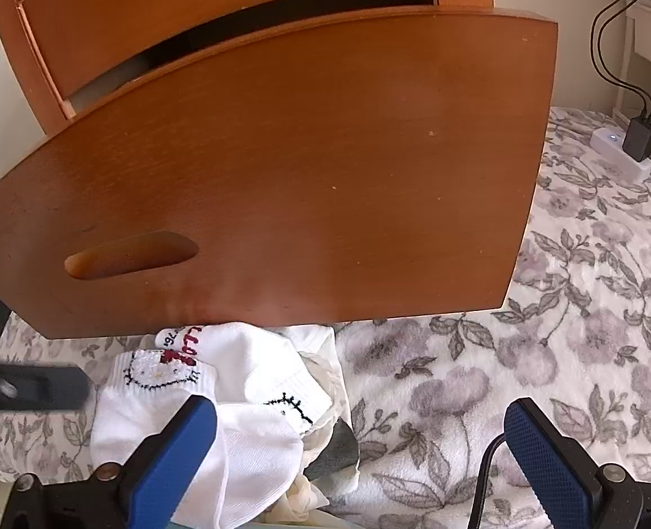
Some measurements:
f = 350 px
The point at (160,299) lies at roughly 18 cm from the camera.
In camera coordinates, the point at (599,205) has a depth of 35 cm.
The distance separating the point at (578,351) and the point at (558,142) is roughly 39 cm.
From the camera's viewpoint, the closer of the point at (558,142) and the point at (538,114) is the point at (538,114).
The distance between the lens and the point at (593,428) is 20 cm.
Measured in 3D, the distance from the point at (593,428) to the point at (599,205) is 30 cm.
